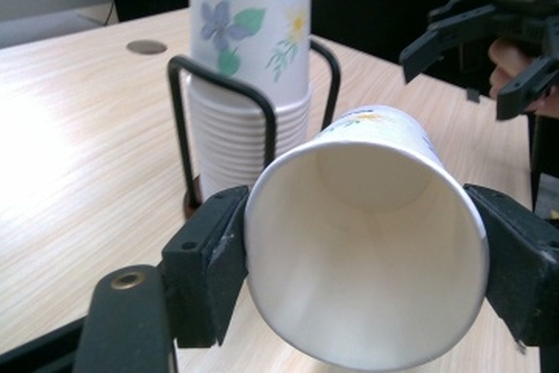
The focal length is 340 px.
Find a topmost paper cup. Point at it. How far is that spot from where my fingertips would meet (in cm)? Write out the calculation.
Where the fingertips would meet: at (353, 205), depth ≈ 11.2 cm
Topmost paper cup: at (249, 33), depth ≈ 15.3 cm
Forward = object depth − fingertip depth = 15.3 − 11.2 = 4.1 cm
Right of the fingertips ≈ -4.4 cm
Down from the fingertips ≈ -7.6 cm
Total distance = √(forward² + right² + down²) = √(4.1² + (-4.4)² + (-7.6)²) = 9.7 cm
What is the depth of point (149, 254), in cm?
22.6
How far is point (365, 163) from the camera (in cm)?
14.9
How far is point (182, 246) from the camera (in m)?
0.067
